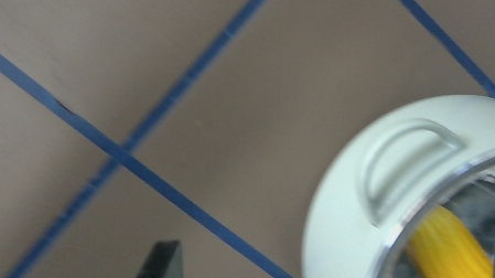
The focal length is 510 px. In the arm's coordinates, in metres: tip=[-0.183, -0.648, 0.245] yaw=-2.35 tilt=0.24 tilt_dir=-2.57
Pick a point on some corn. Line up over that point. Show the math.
Corn: pixel (449, 256)
Going straight down, the gripper lands at: (236, 95)
Offset right in the picture ≈ 0.134 m
Offset up in the picture ≈ -0.104 m
Picture right, in the arm's axes = (cos(yaw), sin(yaw)) = (cos(-2.35), sin(-2.35)) = (-0.703, -0.711)
Picture up, in the arm's axes = (-sin(yaw), cos(yaw)) = (0.711, -0.703)
Move = offset right × picture right + offset up × picture up = 0.134 × (-0.703, -0.711) + (-0.104) × (0.711, -0.703) = (-0.168, -0.022) m
Target = tip + move = (-0.183, -0.648) + (-0.168, -0.022) = (-0.351, -0.670) m
Length of the move = √((-0.168)² + (-0.022)²) = 0.169 m
Already lined up (within 0.02 m)? 0.169 ≥ 0.02, so no
